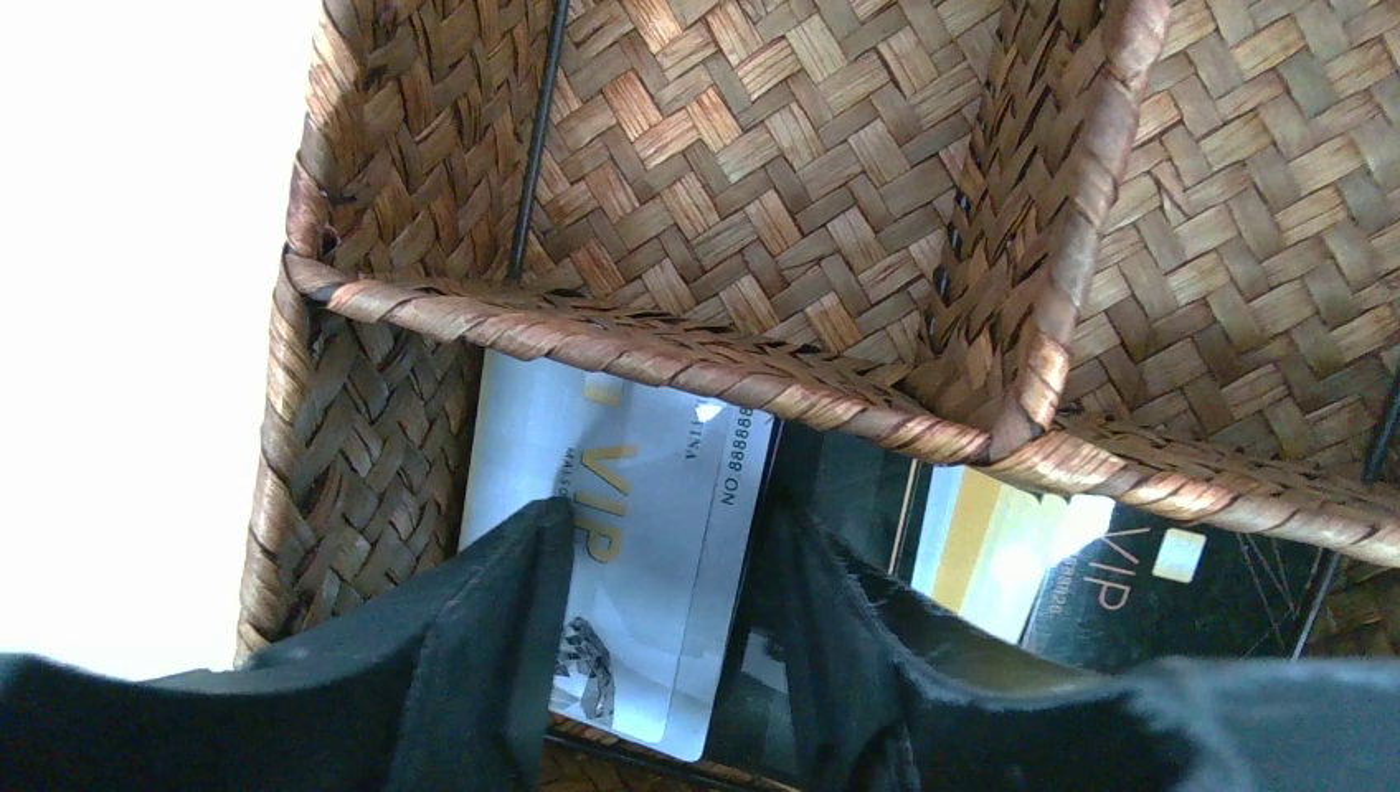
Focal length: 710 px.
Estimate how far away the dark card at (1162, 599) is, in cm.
15.0
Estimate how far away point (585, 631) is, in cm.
15.5
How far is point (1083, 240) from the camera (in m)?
0.077
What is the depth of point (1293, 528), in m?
0.079
